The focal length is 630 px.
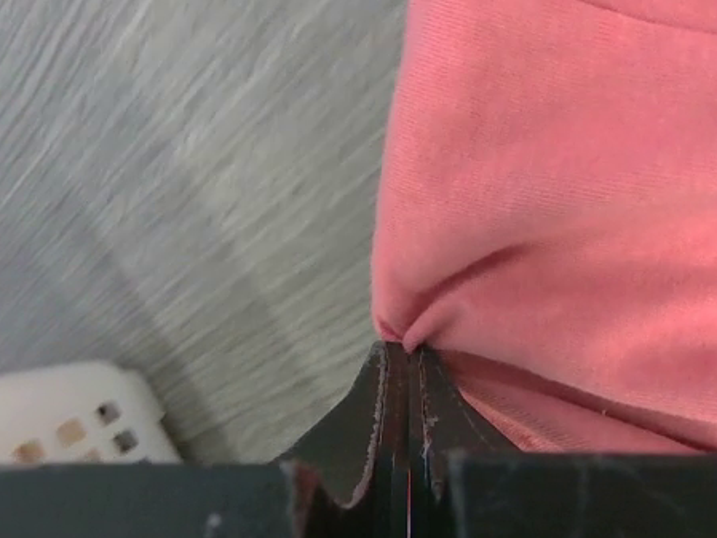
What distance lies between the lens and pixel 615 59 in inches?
4.31

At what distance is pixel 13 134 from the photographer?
0.225 m

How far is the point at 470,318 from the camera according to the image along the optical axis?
0.443 ft

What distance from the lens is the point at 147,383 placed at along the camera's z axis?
0.227 metres

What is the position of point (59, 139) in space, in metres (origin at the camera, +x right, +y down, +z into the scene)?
(-0.095, -0.041, 0.211)

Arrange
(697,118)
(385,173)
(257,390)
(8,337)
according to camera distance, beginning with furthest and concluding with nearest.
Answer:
(8,337) > (257,390) > (385,173) > (697,118)

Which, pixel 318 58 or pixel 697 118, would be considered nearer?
pixel 697 118

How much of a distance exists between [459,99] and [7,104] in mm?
169

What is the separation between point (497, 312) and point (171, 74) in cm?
10.9

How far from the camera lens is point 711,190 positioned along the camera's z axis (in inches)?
4.02

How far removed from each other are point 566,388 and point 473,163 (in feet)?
0.171

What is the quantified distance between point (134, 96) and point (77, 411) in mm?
95

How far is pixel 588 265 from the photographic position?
12.1cm

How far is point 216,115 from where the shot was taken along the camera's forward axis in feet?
0.557

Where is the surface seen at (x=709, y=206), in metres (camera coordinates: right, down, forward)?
(0.061, -0.011, 0.104)

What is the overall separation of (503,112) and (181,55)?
0.304 feet

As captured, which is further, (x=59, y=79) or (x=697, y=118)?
(x=59, y=79)

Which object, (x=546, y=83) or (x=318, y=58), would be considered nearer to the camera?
(x=546, y=83)

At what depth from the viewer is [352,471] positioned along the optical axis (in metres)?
0.075

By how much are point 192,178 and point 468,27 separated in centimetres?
9.4

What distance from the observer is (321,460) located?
80 millimetres

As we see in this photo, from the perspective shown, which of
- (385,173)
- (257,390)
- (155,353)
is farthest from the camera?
(155,353)

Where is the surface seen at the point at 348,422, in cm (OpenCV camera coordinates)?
(-0.1, 2.3, 9.5)
